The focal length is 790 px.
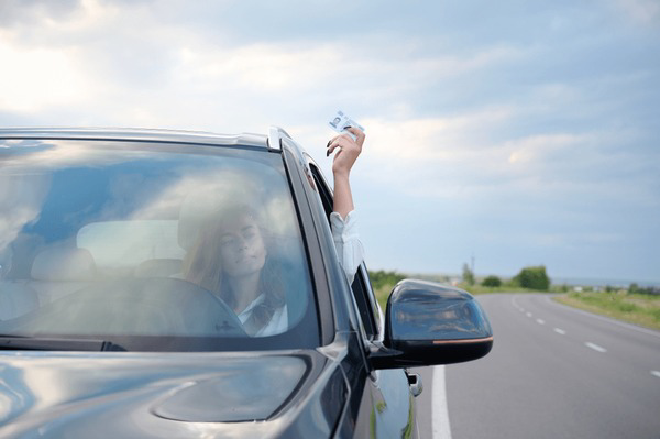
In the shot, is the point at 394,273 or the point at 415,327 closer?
the point at 415,327

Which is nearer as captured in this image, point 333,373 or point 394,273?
point 333,373

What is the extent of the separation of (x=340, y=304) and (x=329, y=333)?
0.12 meters

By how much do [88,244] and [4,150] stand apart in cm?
44

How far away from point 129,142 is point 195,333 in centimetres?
81

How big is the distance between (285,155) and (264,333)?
0.68m

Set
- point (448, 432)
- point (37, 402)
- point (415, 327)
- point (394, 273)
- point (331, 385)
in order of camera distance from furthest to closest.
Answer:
point (394, 273) > point (448, 432) > point (415, 327) > point (331, 385) > point (37, 402)

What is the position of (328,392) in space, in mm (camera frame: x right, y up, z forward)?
(-3, -333, 1520)

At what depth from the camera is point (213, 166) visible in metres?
2.27

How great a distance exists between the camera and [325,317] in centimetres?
188

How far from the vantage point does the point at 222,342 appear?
5.78ft

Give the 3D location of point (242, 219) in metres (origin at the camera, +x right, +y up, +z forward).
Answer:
(-0.24, 0.00, 2.18)

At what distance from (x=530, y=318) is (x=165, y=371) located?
2793cm

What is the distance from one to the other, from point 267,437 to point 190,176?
113cm

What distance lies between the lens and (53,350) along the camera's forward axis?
1656 millimetres

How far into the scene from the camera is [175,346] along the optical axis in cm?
173

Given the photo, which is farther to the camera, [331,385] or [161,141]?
[161,141]

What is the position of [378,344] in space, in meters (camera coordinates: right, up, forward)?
(0.13, -0.33, 2.04)

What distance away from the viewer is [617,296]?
70188 mm

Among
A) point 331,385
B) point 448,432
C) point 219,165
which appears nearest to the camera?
point 331,385

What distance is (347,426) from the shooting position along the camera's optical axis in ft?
4.84

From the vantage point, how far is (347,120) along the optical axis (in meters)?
3.07

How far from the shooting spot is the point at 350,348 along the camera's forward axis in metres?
1.85
